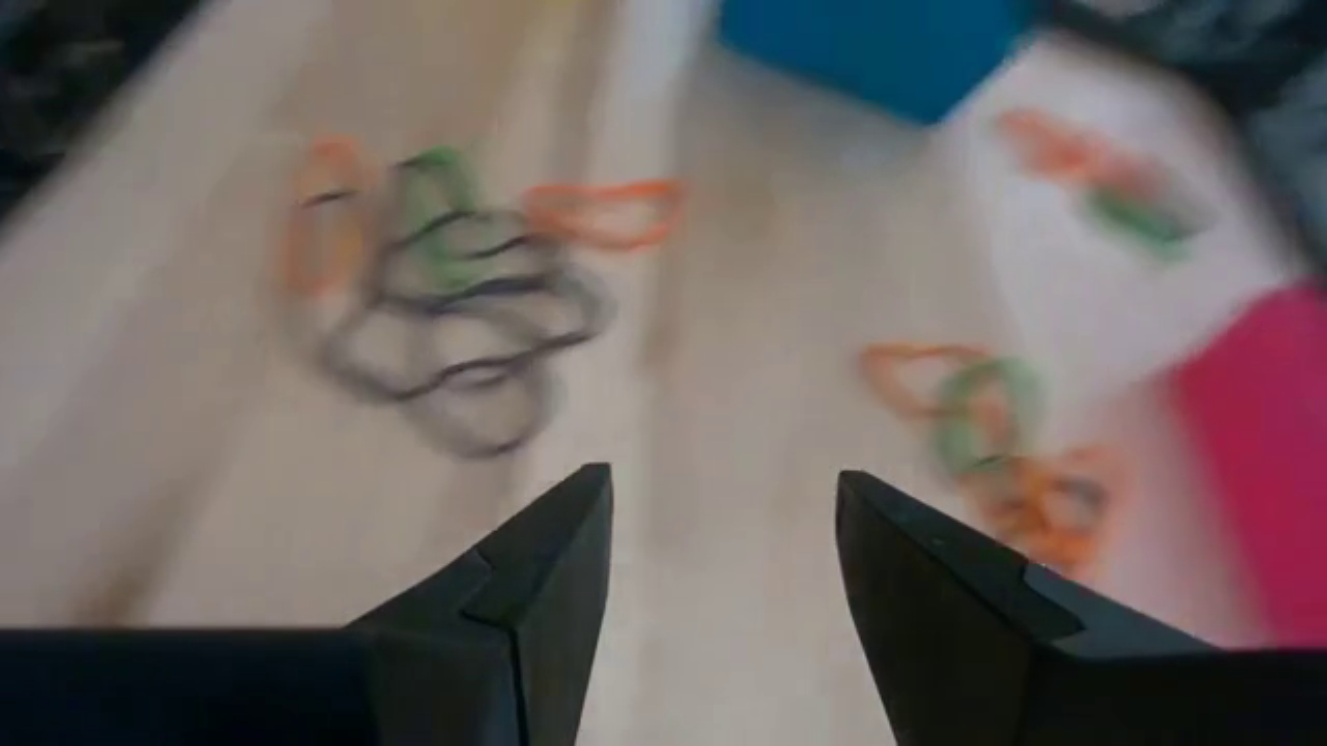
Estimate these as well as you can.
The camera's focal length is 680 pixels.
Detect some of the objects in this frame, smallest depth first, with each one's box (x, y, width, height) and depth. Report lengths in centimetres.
- orange rubber band: [280, 137, 91, 159]; 27.7 cm
- green rubber band: [404, 147, 77, 145]; 29.3 cm
- green rubber band: [933, 358, 108, 119]; 30.2 cm
- orange rubber band: [523, 178, 161, 75]; 30.3 cm
- pink box: [1171, 286, 156, 361]; 32.5 cm
- green rubber band: [1089, 189, 105, 74]; 46.7 cm
- orange rubber band: [997, 110, 162, 87]; 48.3 cm

